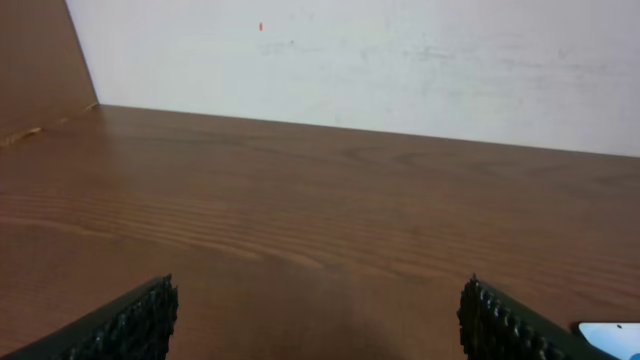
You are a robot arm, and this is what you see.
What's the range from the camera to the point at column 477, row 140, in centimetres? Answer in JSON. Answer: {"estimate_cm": 59.4}
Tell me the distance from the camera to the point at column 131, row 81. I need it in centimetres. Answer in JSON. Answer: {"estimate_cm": 63.1}
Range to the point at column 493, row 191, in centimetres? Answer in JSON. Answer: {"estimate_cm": 45.4}
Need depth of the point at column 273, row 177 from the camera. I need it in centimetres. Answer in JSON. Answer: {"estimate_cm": 45.9}
